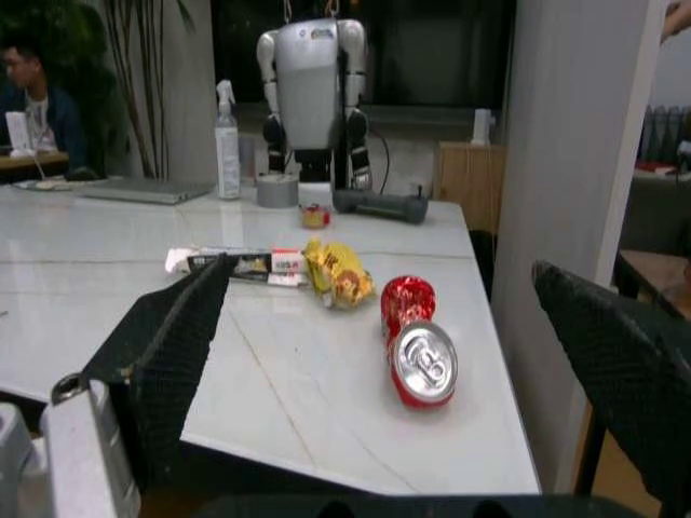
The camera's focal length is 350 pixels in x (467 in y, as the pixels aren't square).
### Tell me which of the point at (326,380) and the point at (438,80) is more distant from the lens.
That's the point at (438,80).

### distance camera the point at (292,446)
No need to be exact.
I'd say 26 centimeters.

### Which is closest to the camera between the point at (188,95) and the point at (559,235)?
The point at (559,235) is closer to the camera.

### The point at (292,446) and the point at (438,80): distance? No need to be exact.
The distance is about 228 centimeters.

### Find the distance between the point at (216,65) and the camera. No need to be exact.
It's roughly 254 centimeters from the lens.

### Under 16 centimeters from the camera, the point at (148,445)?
yep

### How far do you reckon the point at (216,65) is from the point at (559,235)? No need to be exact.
About 248 centimeters apart.

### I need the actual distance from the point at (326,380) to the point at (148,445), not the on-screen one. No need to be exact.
Around 25 centimeters.

